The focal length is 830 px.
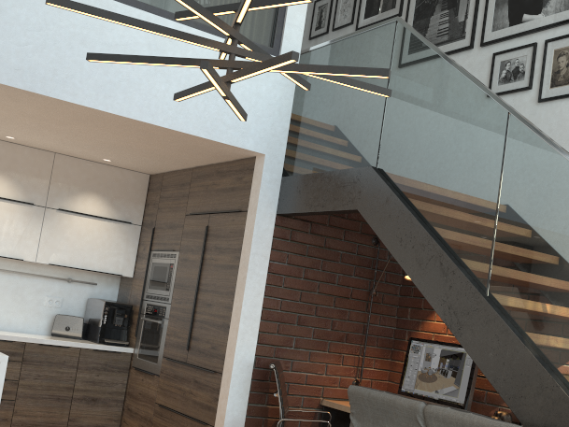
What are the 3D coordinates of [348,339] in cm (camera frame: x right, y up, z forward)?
(48, -94, 616)

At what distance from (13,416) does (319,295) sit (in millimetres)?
2680

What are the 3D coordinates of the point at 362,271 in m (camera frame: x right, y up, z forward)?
(0.59, -0.44, 6.23)

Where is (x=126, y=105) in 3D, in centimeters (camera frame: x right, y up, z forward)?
(-99, 68, 531)

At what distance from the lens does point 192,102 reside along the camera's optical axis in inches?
218

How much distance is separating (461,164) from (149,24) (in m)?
2.20

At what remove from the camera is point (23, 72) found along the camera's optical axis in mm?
4991

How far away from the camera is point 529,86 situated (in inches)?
222

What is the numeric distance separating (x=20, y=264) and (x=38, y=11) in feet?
9.53

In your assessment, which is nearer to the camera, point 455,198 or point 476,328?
point 476,328

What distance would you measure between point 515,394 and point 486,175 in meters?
1.14

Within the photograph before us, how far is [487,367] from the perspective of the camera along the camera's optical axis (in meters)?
3.87

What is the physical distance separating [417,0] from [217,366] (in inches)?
136

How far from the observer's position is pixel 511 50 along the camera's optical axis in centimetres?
584

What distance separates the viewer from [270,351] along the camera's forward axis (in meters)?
5.80

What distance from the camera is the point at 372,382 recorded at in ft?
20.5

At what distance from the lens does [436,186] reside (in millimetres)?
4507

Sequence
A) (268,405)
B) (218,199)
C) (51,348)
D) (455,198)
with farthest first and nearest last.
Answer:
(51,348) > (218,199) > (268,405) > (455,198)

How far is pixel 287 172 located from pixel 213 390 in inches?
63.8

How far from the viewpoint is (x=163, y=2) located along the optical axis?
551 cm

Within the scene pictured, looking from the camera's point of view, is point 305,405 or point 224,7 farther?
point 305,405

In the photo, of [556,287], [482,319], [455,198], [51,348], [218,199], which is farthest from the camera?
[51,348]

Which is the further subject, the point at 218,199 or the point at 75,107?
the point at 218,199
